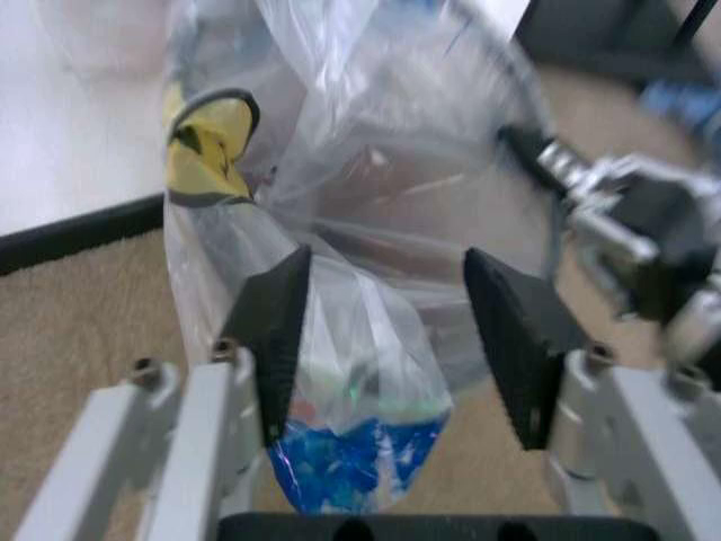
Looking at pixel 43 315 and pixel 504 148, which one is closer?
pixel 504 148

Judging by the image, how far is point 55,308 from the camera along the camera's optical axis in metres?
0.463

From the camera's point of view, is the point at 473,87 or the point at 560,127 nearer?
the point at 473,87

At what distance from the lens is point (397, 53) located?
0.247 meters

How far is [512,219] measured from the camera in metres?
0.254

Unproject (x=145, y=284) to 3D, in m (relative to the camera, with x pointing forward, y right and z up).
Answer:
(0.503, -0.295, -0.008)

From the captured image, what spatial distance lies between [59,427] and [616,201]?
554 millimetres

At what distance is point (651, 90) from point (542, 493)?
0.907 meters

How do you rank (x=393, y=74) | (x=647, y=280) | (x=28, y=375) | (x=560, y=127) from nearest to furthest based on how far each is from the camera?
(x=647, y=280) → (x=393, y=74) → (x=28, y=375) → (x=560, y=127)

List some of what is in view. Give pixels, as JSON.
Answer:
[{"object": "yellow smiley scrap", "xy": [210, 144]}]

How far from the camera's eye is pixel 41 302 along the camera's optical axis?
46.1cm

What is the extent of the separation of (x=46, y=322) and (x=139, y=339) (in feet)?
0.357

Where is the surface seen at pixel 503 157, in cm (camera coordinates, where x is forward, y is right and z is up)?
(26.7, 10.4, 6.5)

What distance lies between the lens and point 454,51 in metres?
0.260

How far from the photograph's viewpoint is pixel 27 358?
0.434 metres

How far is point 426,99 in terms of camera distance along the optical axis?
0.254 meters

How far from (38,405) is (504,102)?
0.542m

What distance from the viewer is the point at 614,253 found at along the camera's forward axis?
0.187 metres
